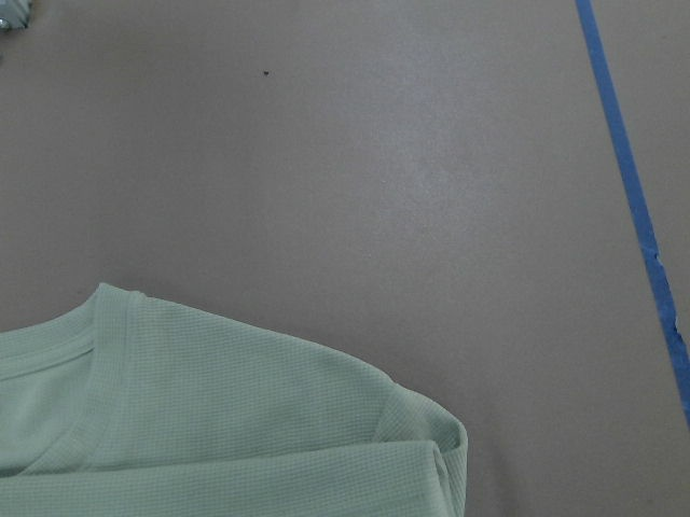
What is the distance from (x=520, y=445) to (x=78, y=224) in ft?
0.91

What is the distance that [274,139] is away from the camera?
1.022 ft

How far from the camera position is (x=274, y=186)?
0.989ft

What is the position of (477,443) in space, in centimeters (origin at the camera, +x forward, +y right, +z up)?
(25.6, 6.7, -9.6)

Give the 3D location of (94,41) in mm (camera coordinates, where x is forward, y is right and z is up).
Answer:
(336, -170, 146)

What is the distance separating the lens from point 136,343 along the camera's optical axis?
0.889ft

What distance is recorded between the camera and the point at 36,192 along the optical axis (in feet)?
0.99

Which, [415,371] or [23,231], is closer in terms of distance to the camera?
[415,371]

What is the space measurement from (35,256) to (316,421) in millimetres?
190

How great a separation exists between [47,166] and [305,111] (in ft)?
0.54

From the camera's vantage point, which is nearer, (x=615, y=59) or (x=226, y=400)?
(x=226, y=400)

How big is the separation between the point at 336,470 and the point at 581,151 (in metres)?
0.23

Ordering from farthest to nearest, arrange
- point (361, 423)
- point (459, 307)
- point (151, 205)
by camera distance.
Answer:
point (151, 205) > point (459, 307) > point (361, 423)

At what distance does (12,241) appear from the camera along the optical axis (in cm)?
29.4

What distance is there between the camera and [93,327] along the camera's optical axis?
275 millimetres

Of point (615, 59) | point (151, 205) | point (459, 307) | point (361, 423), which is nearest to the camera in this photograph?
point (361, 423)

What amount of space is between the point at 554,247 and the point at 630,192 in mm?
60

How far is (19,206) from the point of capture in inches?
11.84

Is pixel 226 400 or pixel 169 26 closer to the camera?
pixel 226 400

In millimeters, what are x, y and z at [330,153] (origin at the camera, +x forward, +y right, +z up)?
(308, -10, 64)

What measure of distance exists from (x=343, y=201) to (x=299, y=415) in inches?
4.87

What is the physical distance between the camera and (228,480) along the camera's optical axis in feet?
0.82

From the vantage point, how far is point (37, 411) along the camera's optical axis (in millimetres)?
263
